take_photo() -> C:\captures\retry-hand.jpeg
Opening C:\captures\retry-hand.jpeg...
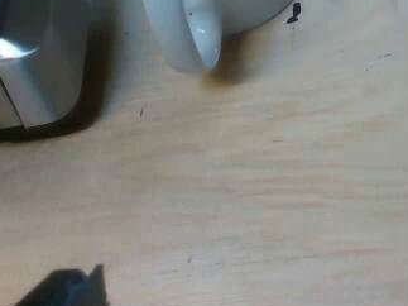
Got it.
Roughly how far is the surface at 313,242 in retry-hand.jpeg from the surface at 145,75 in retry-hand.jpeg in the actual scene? about 12.5 cm
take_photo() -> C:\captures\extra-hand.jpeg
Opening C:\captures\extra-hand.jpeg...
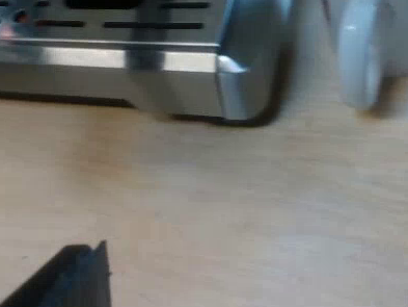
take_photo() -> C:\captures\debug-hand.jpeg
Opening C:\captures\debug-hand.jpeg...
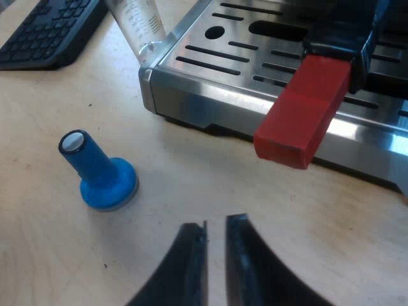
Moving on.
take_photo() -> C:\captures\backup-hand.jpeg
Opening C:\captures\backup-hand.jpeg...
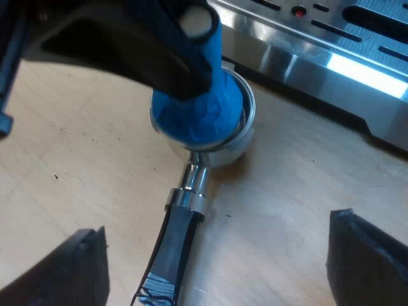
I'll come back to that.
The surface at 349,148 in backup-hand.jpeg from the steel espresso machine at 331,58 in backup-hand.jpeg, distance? about 7.0 cm
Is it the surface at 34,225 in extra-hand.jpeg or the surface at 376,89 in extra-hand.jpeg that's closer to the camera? the surface at 376,89 in extra-hand.jpeg
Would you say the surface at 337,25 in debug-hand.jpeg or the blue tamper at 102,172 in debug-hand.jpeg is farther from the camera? the blue tamper at 102,172 in debug-hand.jpeg
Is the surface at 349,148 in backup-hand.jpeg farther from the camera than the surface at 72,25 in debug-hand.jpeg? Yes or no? no
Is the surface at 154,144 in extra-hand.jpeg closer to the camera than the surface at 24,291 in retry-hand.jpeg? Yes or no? no
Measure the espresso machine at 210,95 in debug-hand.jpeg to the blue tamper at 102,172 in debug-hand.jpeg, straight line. about 10.9 cm
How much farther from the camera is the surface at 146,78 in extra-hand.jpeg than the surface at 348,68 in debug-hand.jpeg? 22.4 cm
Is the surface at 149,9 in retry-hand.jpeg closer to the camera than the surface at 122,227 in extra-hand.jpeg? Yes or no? yes
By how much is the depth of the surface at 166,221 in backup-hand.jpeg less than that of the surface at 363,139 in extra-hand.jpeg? 14.1 cm
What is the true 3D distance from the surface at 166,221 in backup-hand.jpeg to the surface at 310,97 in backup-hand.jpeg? about 14.2 cm
